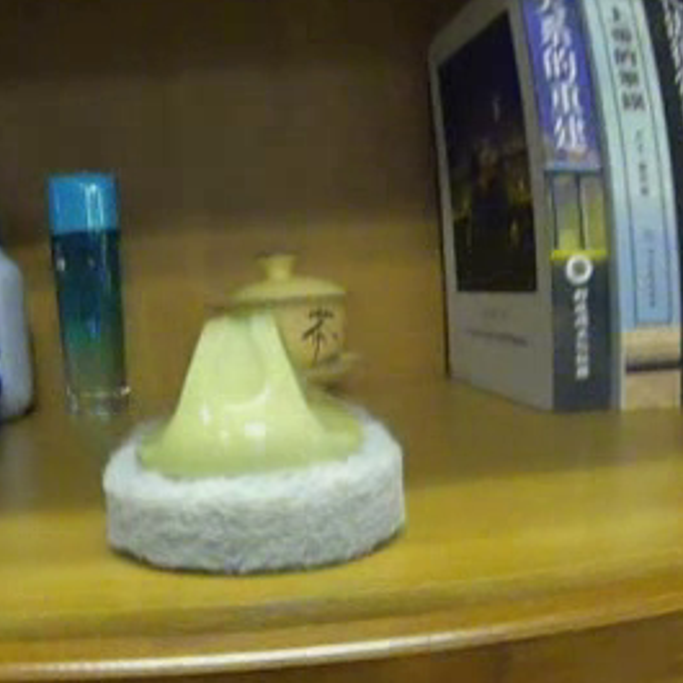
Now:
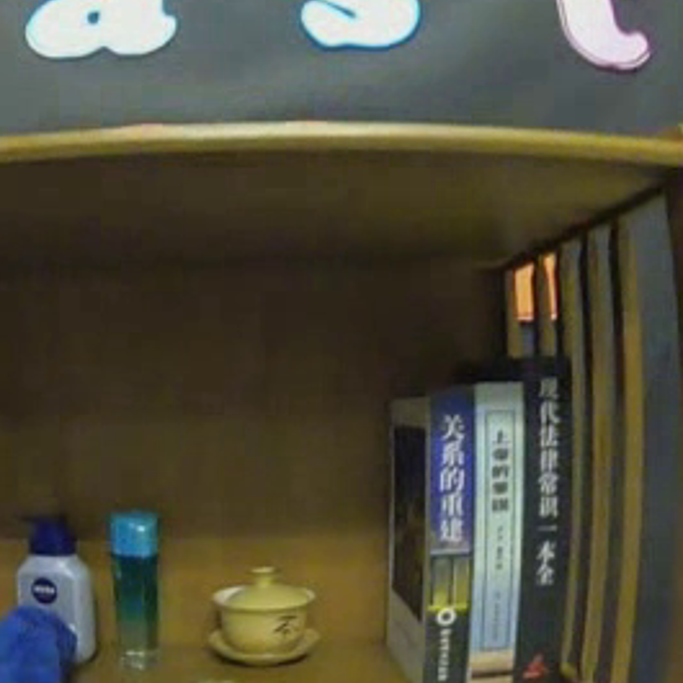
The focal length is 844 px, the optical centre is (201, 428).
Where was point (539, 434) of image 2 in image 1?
[664, 20]
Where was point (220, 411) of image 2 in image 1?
[195, 64]
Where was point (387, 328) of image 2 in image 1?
out of view
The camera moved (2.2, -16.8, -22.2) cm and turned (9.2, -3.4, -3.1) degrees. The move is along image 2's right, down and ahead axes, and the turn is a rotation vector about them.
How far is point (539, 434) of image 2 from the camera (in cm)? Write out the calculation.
Same point in image 1: (664, 20)
Lens distortion: too large to triangulate
Estimated depth ≈ 56.1 cm
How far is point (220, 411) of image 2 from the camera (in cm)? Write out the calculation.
Same point in image 1: (195, 64)
Lens distortion: too large to triangulate
Estimated depth ≈ 76.0 cm
